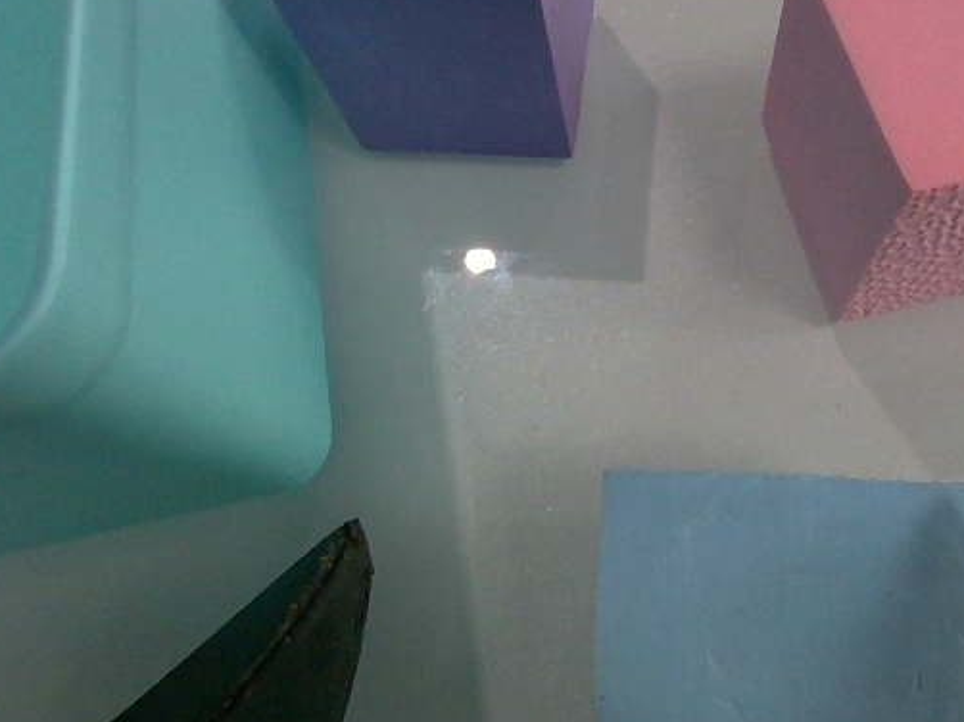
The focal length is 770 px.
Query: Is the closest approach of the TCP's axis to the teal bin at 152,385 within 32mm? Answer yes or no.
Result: no
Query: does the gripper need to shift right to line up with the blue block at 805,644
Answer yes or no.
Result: yes
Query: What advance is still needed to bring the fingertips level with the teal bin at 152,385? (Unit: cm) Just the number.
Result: 1.2
